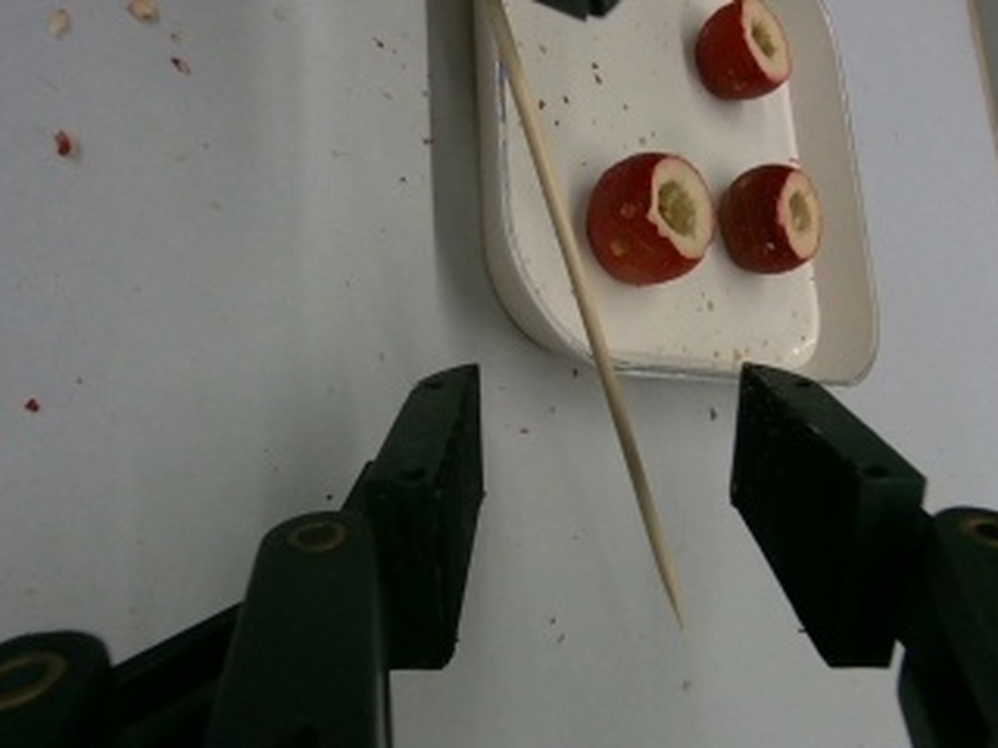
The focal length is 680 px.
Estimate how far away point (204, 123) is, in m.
0.116
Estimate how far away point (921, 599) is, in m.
0.066
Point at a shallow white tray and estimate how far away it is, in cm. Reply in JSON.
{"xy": [628, 104], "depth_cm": 18.4}
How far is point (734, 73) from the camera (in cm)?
19.9
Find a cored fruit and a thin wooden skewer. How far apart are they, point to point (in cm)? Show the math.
Cored fruit: pixel (650, 222), depth ~ 15.2 cm
Thin wooden skewer: pixel (503, 35), depth ~ 13.3 cm
Gap in the image plane ~ 4.5 cm
Depth gap = 15.2 - 13.3 = 1.9 cm
Total distance = sqrt(gap in the image plane**2 + depth gap**2) = sqrt(4.5**2 + 1.9**2) = 4.9 cm
